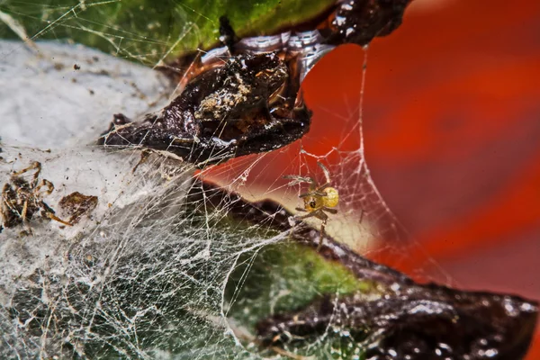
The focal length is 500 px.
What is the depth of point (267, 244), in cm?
2.7
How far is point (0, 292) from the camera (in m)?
0.024
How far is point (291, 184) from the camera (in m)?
0.028
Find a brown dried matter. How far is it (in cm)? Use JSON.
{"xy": [77, 205], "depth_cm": 2.5}
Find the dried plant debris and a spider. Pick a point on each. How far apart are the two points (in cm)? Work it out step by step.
Dried plant debris: at (221, 113), depth ≈ 2.5 cm
Spider: at (317, 199), depth ≈ 2.9 cm
Difference in the image plane ≈ 0.7 cm
Depth difference = 2.9 - 2.5 = 0.4 cm
Straight-line distance = √(difference in the image plane² + depth difference²) = √(0.7² + 0.4²) = 0.8 cm
